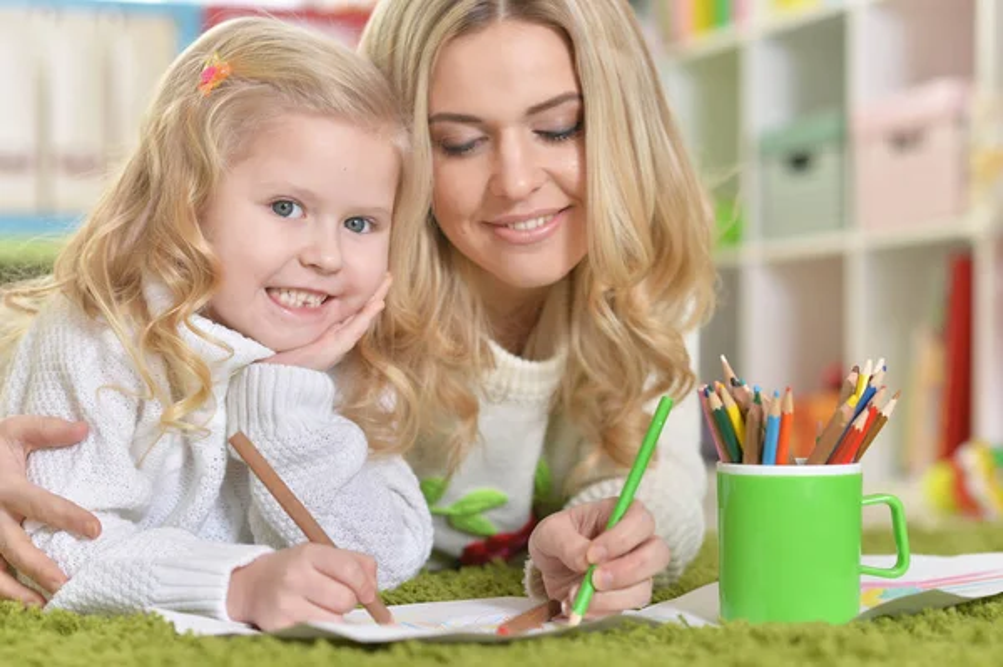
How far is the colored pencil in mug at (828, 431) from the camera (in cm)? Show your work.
Endpoints: (848, 404), (814, 465)
Real size ≈ 4.2 cm
Apparent size = √((848 - 814)² + (465 - 404)²) = 70 px
Focal length ≈ 2190 px
Depth = focal length × real size / apparent size = 2190 × 4.2 / 70 = 131.4 cm
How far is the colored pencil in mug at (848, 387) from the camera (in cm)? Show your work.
Endpoints: (856, 365), (850, 404)
Real size ≈ 2.4 cm
Apparent size = √((856 - 850)² + (404 - 365)²) = 39 px
Depth = focal length × real size / apparent size = 2190 × 2.4 / 39 = 134.8 cm
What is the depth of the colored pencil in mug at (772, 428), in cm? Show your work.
Endpoints: (775, 391), (769, 465)
Real size ≈ 4.4 cm
Apparent size = √((775 - 769)² + (465 - 391)²) = 74 px
Depth = focal length × real size / apparent size = 2190 × 4.4 / 74 = 130.2 cm
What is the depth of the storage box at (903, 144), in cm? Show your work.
Endpoints: (913, 86), (913, 226)
Real size ≈ 19.5 cm
Apparent size = 226 - 86 = 140 px
Depth = focal length × real size / apparent size = 2190 × 19.5 / 140 = 305.0 cm
